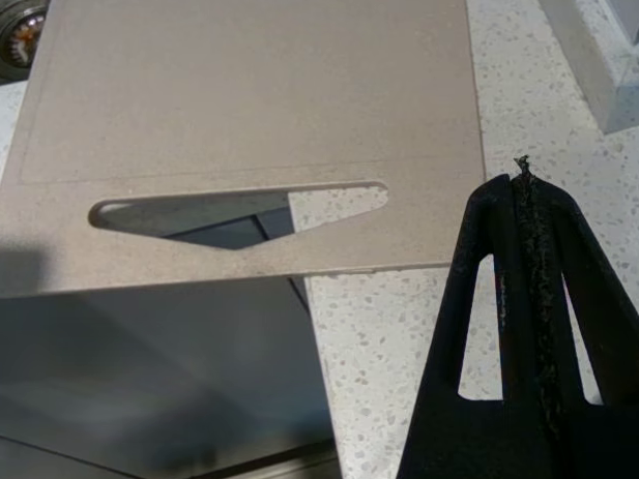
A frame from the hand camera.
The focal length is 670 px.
Distance of pixel (293, 107) from the lens (meters)? Digits only.
Answer:
0.378
How far away from the viewer does pixel (133, 466) sit (meters)? Digits only.
Answer:
0.938
What's the difference between how far pixel (399, 1) is and how far pixel (319, 237) is from the camera (meters)? Digits only.
Answer:
0.059
What's the depth of pixel (225, 306) in this frame (meters)? Digits only.
Answer:
0.523
From where this photo was taken, how far away is pixel (359, 82) (meters)? Digits only.
Answer:
0.378
